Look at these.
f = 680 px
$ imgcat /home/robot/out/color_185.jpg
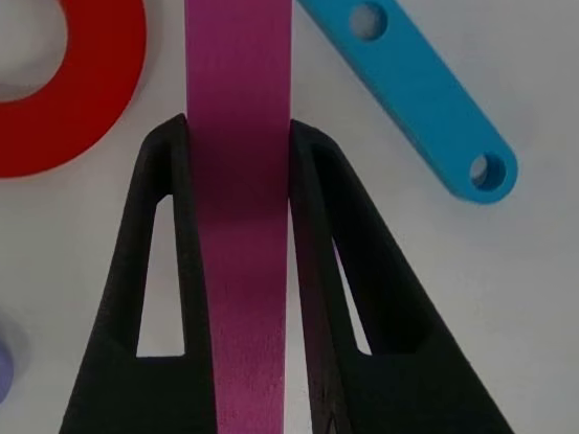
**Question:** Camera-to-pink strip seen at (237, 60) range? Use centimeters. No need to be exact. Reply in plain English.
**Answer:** Roughly 12 cm.

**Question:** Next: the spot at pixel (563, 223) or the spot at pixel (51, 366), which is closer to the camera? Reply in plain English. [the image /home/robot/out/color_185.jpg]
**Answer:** I'd say the spot at pixel (51, 366).

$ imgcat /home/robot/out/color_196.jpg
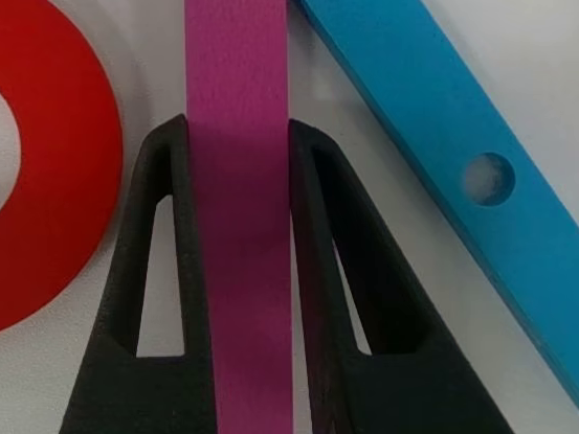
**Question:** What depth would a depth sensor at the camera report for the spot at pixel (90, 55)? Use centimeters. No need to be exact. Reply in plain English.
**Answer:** About 12 cm from the camera.

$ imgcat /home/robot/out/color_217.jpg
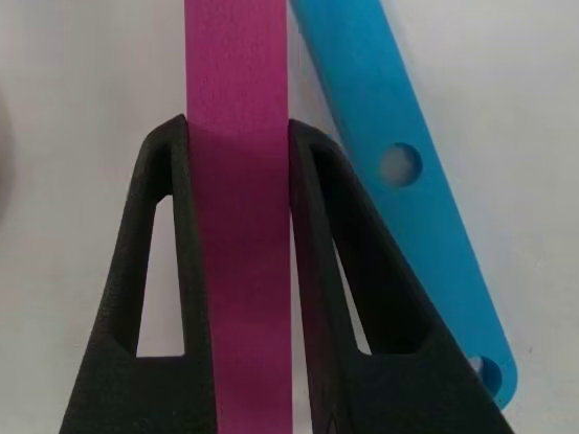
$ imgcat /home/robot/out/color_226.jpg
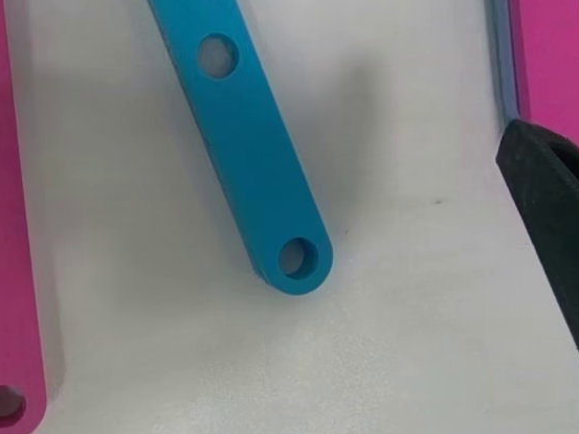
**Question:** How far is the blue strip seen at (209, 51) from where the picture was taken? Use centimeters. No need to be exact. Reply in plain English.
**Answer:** The depth is 15 cm.

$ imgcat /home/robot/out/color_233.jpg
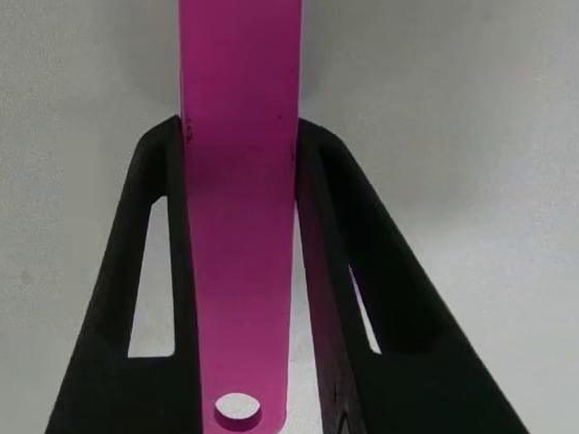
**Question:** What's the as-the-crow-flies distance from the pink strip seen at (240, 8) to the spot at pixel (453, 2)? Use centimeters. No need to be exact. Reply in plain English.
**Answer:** The distance is about 4 cm.

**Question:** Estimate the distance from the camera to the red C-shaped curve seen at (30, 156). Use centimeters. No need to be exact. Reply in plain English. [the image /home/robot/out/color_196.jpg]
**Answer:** 12 cm from the camera.

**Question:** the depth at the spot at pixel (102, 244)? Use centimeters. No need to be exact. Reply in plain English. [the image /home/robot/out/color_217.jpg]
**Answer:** Around 15 cm.

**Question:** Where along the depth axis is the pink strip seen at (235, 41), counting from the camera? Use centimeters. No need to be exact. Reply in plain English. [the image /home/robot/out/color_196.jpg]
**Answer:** Maybe 11 cm.

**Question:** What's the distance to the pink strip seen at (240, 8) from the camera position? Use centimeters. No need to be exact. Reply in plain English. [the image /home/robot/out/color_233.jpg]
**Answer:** I'd say 10 cm.

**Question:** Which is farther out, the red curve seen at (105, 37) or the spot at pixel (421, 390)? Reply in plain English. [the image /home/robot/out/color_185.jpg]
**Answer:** It would be the red curve seen at (105, 37).

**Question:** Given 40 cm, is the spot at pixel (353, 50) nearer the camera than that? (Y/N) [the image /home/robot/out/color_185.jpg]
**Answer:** Y

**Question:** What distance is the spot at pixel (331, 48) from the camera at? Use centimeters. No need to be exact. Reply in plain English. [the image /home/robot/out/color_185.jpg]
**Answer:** Approximately 17 cm.

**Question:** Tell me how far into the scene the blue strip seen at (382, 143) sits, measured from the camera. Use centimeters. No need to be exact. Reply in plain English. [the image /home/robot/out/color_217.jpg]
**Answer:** Approximately 15 cm.

